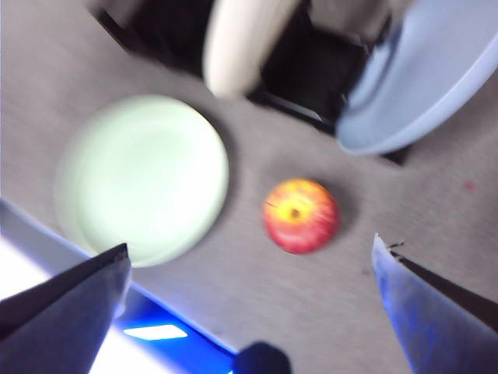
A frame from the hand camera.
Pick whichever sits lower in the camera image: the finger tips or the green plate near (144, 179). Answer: The finger tips are lower in the camera image.
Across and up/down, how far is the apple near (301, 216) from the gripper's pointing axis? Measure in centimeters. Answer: Move 4.3cm right and 7.1cm down.
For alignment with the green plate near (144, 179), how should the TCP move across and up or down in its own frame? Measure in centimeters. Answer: Go 13.3cm left and 7.4cm down.
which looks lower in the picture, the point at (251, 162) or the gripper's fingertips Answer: The gripper's fingertips are lower in the picture.
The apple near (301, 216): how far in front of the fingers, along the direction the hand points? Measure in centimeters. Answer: Around 17.6cm forward.
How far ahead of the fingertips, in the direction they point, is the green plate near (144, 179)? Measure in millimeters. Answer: 283mm along the approach axis.
